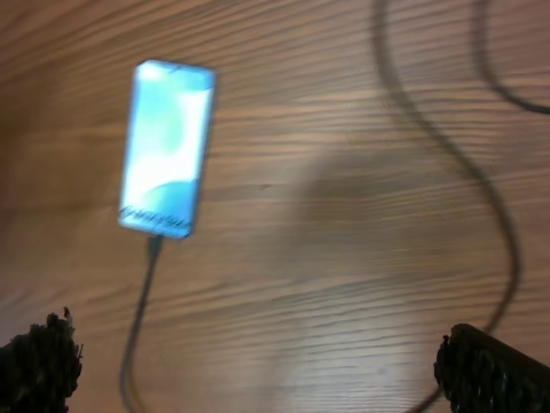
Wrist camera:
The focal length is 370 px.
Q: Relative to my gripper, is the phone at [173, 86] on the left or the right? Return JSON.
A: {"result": "left"}
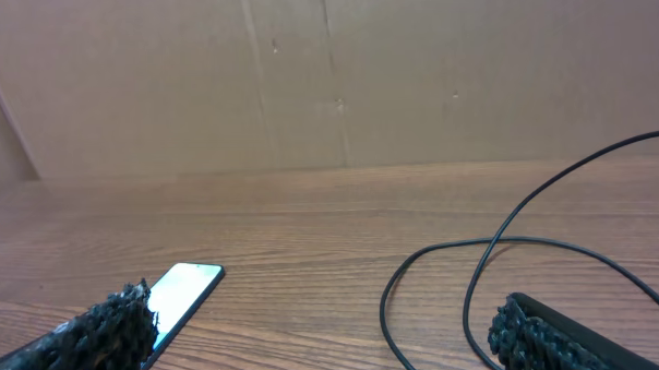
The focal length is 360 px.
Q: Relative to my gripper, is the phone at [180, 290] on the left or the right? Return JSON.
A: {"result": "left"}
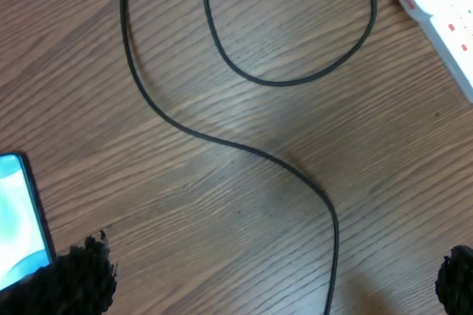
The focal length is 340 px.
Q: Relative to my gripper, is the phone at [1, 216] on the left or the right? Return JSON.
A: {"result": "left"}
